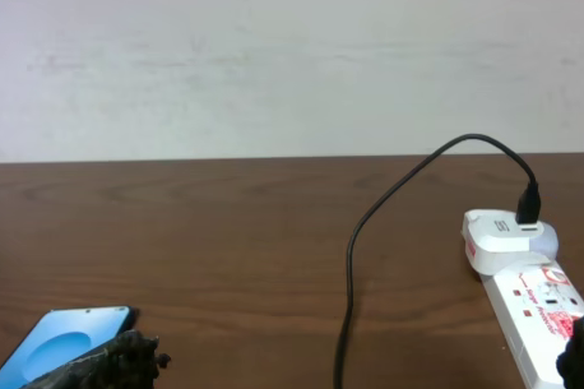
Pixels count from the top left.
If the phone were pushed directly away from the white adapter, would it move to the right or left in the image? Left
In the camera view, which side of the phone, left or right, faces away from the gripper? Left
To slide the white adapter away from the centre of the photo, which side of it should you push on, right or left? Left
